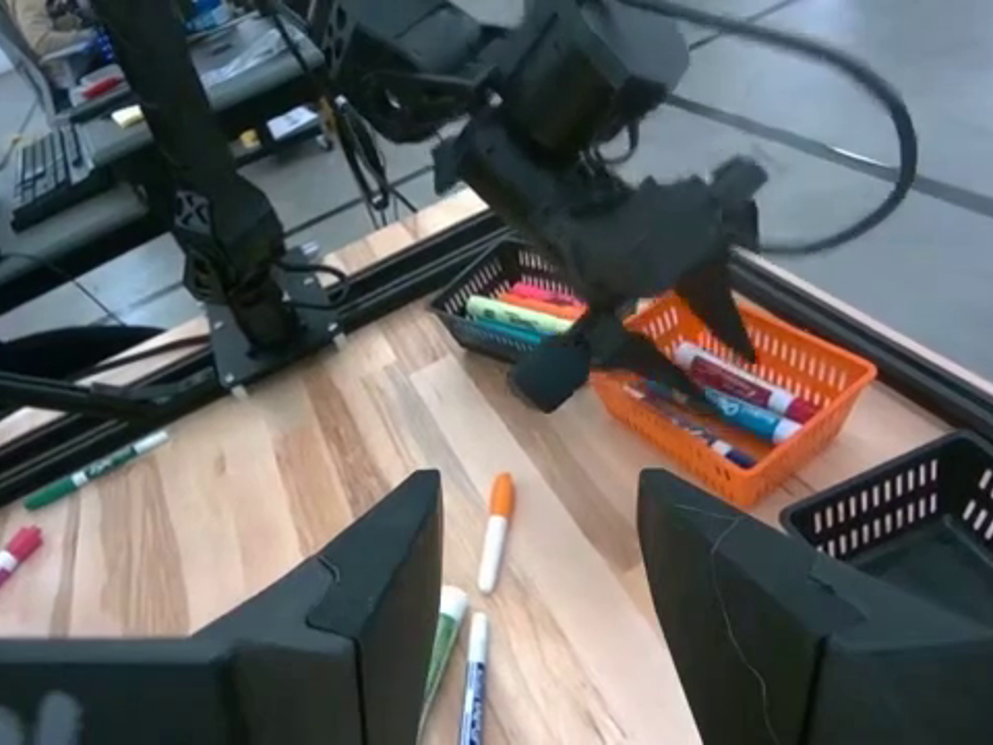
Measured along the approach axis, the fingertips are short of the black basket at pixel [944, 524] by 8.4 in.
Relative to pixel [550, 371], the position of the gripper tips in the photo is lower.
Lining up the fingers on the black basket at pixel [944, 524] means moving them 9.6 in right and 5.8 in down.
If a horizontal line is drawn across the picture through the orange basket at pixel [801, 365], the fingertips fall below it.
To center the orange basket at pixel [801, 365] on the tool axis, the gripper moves 7.8 in right and 3.5 in down.
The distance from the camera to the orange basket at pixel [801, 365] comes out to 16.9 in.
